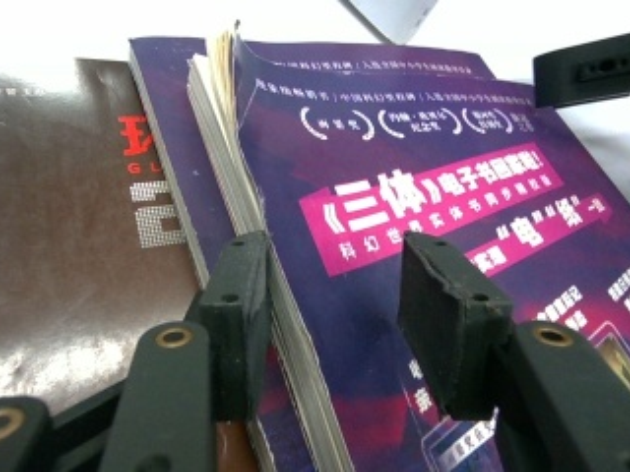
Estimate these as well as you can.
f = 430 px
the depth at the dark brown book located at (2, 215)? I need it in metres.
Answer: 0.108 m
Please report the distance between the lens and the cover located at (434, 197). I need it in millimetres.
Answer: 146 mm
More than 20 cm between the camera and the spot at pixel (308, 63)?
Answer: no
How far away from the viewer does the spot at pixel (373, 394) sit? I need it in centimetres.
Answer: 10.2 cm
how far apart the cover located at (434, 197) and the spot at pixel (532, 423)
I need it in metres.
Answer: 0.093 m
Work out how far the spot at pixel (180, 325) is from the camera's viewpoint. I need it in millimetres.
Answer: 69 mm
